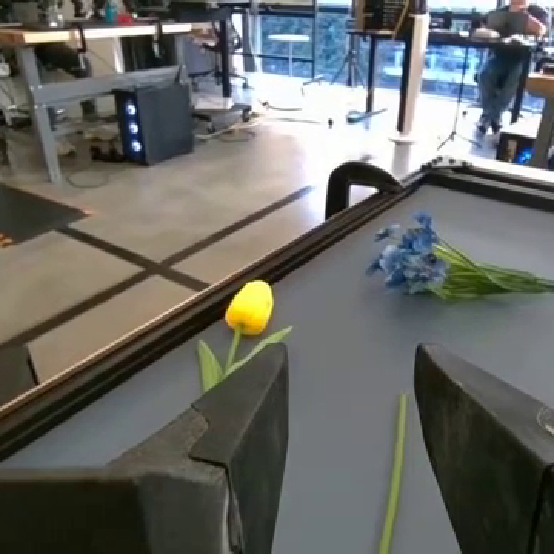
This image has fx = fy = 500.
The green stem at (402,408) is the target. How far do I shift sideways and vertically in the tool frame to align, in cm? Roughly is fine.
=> Right 5 centimeters and down 14 centimeters.
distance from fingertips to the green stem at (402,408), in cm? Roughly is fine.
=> Roughly 24 centimeters.
